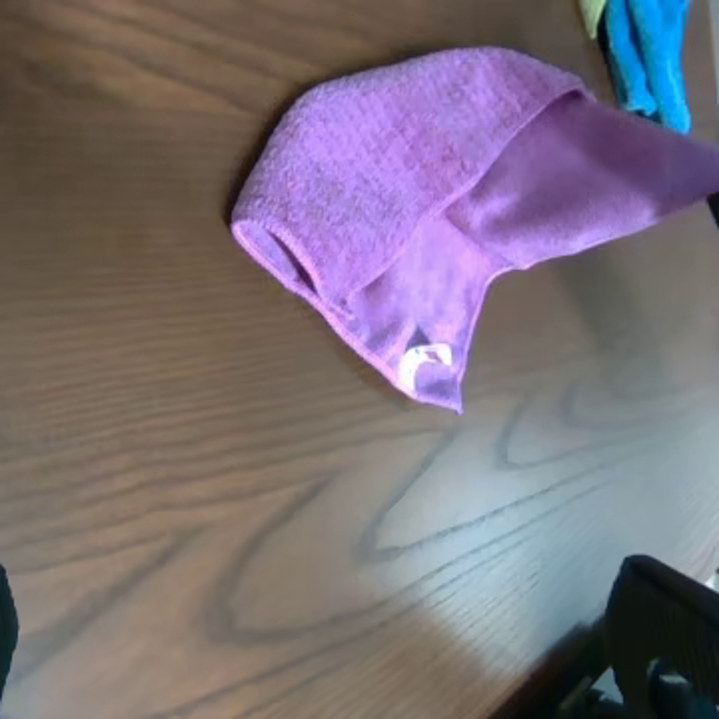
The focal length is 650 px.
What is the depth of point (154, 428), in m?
0.27
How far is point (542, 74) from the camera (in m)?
0.38
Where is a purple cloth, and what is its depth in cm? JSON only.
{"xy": [450, 170], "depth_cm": 34.5}
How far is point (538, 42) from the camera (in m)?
0.49
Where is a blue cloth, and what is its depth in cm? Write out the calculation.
Location: (638, 68)
Edge pixels: (612, 66), (680, 65)
Size in the image = √((680 - 612)² + (66 - 65)²) = 68 px
Real size ≈ 6.0 cm
Distance from the camera = focal length · real size / size in the image = 650 · 6.0 / 68 = 57.4 cm
